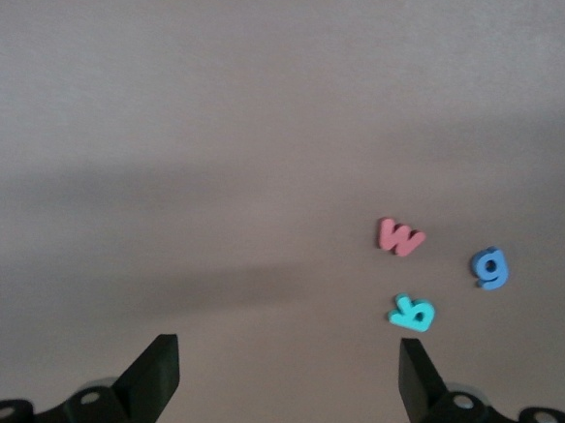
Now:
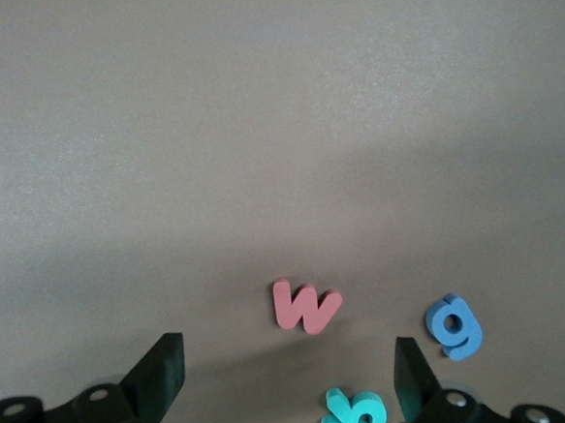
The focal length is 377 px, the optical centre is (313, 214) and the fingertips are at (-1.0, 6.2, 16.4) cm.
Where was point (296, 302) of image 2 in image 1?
[395, 234]
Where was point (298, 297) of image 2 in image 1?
[396, 231]
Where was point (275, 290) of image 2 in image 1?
[383, 224]
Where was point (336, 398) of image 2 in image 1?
[404, 299]
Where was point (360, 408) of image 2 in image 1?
[418, 308]
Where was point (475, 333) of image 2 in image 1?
[504, 273]
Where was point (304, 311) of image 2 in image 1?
[399, 240]
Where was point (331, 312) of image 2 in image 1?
[416, 244]
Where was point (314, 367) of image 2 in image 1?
[394, 277]
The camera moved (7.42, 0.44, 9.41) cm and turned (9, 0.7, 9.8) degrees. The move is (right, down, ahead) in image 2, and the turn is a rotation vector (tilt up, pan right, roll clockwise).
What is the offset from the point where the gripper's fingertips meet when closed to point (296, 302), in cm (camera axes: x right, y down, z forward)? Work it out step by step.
In image 1: (395, 234)
Lens distortion: small
Without the rotation = (395, 234) rotated by (-9, -0.7, -9.8) degrees = (399, 280)
Shift in x = 399 - 296 = 103 px
Pixels from centre = 399 - 313 = 86 px
Depth = (focal length * move right - pixels from centre * move ahead) / shift = (377 * 7.42 - 86 * 9.41) / 103 = (2797.34 - 809.26) / 103 = 1988.08 / 103 = 19.3 cm
Right of the camera = (x - centre x) * depth / focal length = (296 - 313) * 19.3 / 377 = -0.9 cm
Down from the camera = (y - centre y) * depth / focal length = (302 - 214) * 19.3 / 377 = 4.5 cm
From the fingertips = (right, down, depth) - fingertips = (-0.9, 4.5, 19.3) - (-1.0, 6.2, 16.4) = (0.1, -1.7, 2.9) cm
Between the fingers? no
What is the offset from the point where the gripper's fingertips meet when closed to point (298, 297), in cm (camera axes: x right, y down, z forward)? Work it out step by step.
In image 1: (396, 231)
Lens distortion: small
Without the rotation = (396, 231) rotated by (-9, -0.7, -9.8) degrees = (399, 276)
Shift in x = 399 - 298 = 101 px
Pixels from centre = 399 - 313 = 86 px
Depth = (focal length * move right - pixels from centre * move ahead) / shift = (377 * 7.42 - 86 * 9.41) / 101 = (2797.34 - 809.26) / 101 = 1988.08 / 101 = 19.7 cm
Right of the camera = (x - centre x) * depth / focal length = (298 - 313) * 19.7 / 377 = -0.8 cm
Down from the camera = (y - centre y) * depth / focal length = (297 - 214) * 19.7 / 377 = 4.3 cm
From the fingertips = (right, down, depth) - fingertips = (-0.8, 4.3, 19.7) - (-1.0, 6.2, 16.4) = (0.2, -1.9, 3.3) cm
Between the fingers? no
